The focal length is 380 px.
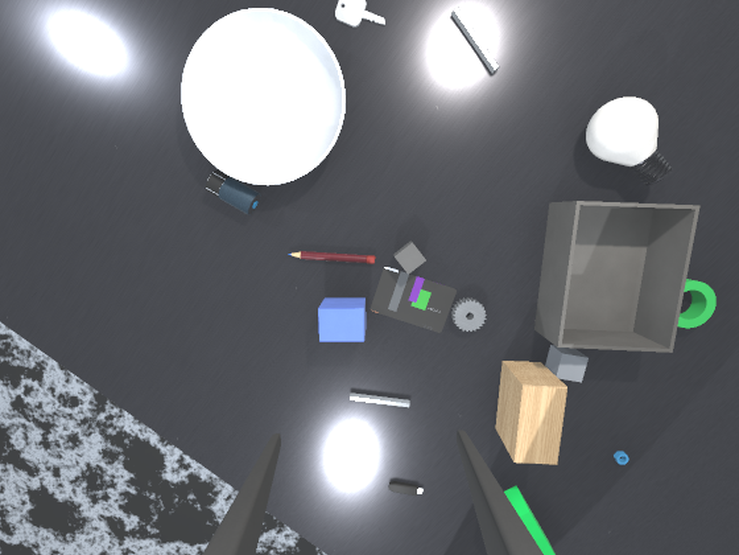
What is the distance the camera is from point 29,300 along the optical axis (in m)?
0.445

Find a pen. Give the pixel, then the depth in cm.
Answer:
[334,257], 41.8 cm

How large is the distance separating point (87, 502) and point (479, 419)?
1735 millimetres

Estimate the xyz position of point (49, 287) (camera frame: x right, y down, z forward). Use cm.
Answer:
(-37.2, 1.2, 44.2)

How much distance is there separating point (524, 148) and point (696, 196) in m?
0.189

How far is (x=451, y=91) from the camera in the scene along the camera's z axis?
1.298 ft

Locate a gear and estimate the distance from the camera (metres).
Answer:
(471, 319), 0.420 metres

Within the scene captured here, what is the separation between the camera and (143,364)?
454 millimetres

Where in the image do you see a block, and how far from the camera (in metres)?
[342,320], 0.387 metres

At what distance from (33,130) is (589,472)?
0.745 meters

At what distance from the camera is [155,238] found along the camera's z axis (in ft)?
1.407

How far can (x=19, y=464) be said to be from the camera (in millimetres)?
1444

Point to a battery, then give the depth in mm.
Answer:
(232, 192), 393 mm

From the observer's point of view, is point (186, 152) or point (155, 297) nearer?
point (186, 152)

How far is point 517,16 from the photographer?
383 millimetres

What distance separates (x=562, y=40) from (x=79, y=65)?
0.497 m

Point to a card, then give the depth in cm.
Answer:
(413, 299), 43.1 cm

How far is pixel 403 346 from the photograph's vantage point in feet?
1.449

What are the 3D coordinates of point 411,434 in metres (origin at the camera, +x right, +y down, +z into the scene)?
(0.051, 0.190, 0.460)

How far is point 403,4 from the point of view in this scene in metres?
0.384

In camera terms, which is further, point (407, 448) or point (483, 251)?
point (407, 448)
